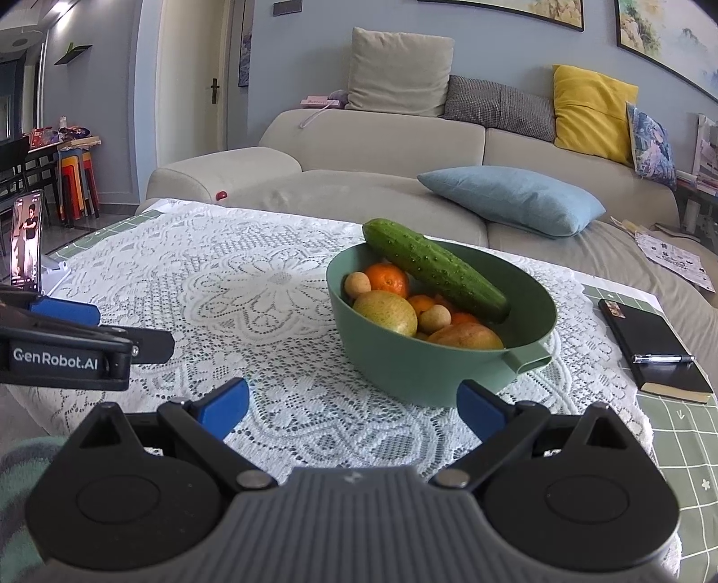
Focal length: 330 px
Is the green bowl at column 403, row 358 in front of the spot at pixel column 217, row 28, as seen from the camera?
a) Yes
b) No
a)
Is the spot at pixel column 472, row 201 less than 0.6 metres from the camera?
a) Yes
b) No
b)
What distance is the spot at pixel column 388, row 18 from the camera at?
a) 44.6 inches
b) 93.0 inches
a)
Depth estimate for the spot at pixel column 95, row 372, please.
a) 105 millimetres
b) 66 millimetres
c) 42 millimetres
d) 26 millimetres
a)
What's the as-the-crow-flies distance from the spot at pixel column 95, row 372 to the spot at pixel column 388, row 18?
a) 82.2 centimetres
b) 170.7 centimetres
b)
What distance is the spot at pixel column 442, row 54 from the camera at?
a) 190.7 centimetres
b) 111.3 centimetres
b)
